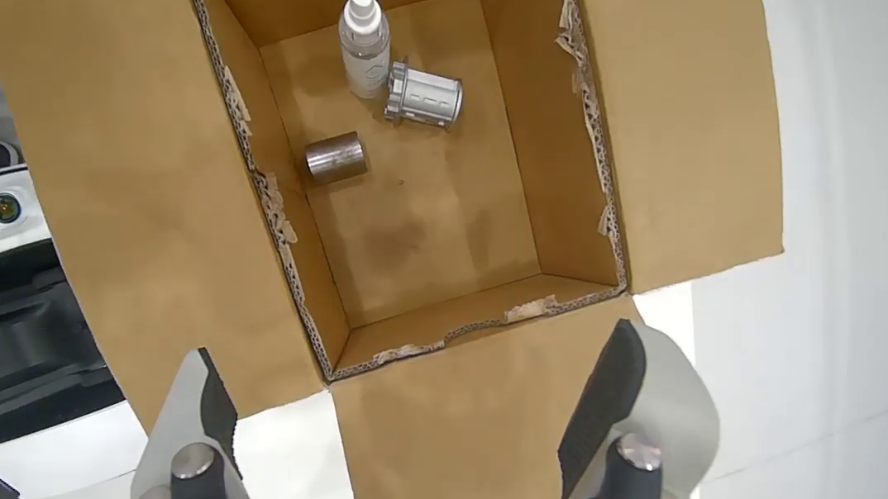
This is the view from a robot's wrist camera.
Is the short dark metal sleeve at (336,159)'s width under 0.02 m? no
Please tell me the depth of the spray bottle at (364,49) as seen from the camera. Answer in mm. around 288 mm
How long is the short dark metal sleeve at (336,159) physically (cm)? around 5.5 cm
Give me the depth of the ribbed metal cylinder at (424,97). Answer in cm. around 34.9 cm
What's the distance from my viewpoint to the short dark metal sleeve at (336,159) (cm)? around 36.3 cm
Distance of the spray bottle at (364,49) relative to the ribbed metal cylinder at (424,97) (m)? around 0.075 m
